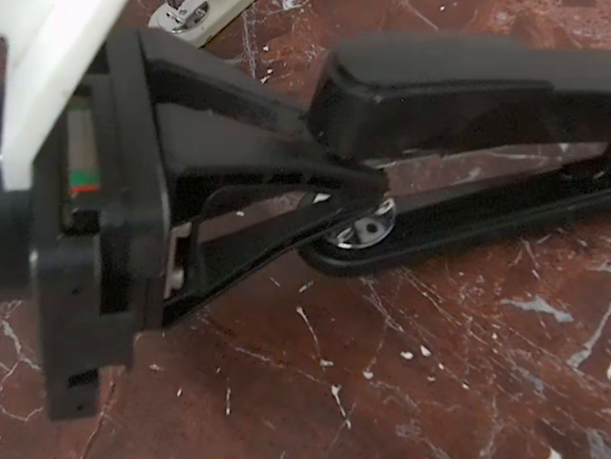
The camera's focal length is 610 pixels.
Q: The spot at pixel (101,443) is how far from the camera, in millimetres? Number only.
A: 216
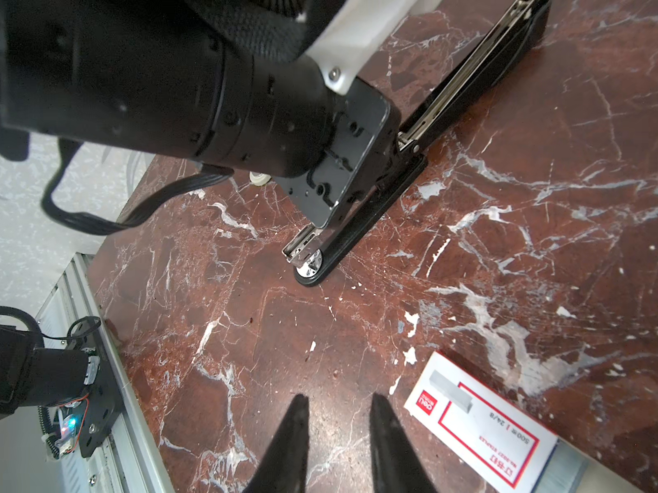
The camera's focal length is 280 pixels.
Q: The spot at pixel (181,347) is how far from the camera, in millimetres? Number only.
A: 325
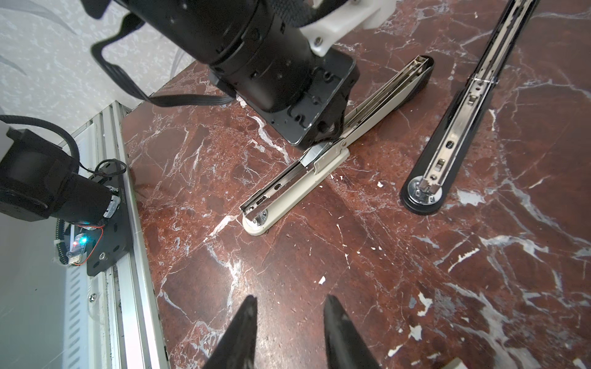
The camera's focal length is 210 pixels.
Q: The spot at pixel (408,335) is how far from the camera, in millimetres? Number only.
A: 170
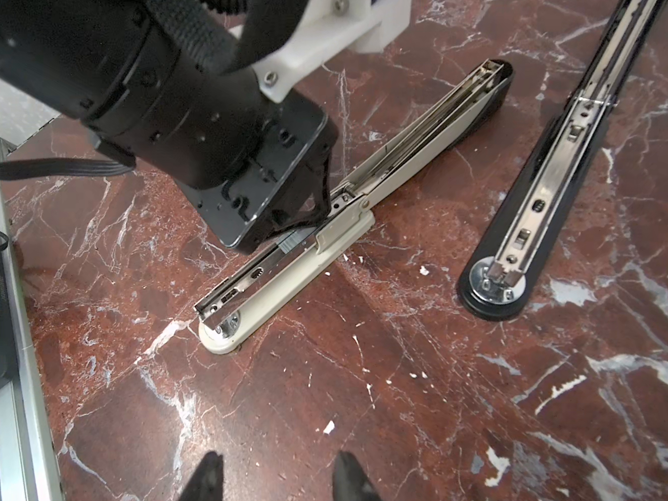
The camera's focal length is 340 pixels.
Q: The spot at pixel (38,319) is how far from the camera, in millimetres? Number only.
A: 276
